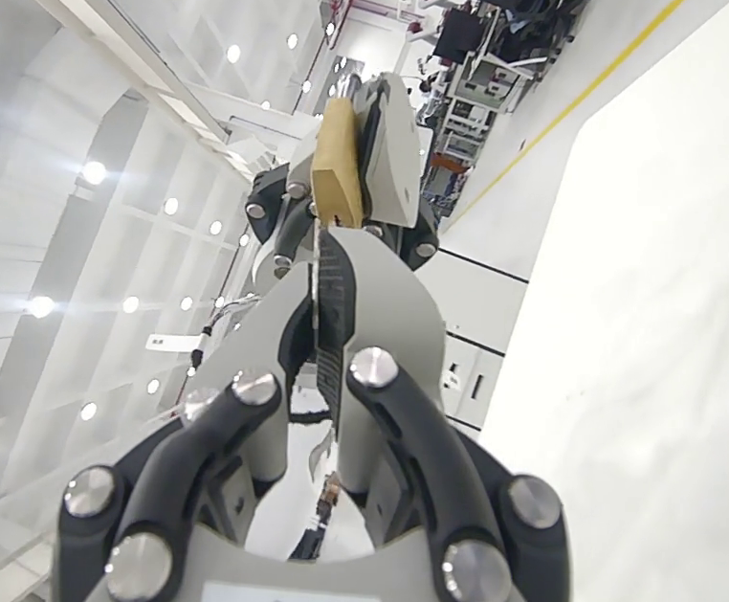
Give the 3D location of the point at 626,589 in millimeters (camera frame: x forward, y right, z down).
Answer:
(315, 162, 178)

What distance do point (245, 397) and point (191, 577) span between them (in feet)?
0.110

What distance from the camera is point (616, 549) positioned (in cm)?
33.8

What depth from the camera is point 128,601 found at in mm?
63

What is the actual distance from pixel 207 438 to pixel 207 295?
7.463 m

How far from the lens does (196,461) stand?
0.081 meters

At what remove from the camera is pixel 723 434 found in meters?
0.287

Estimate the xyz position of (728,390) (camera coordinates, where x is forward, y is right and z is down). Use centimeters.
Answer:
(29.5, 21.0, 5.0)

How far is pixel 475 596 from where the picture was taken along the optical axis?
7.1 cm

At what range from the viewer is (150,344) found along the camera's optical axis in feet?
20.554

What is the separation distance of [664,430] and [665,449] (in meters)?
0.013

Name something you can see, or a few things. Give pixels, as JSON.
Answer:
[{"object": "padlock", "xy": [338, 172]}]

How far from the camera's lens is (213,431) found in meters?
0.087

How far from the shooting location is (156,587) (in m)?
0.065
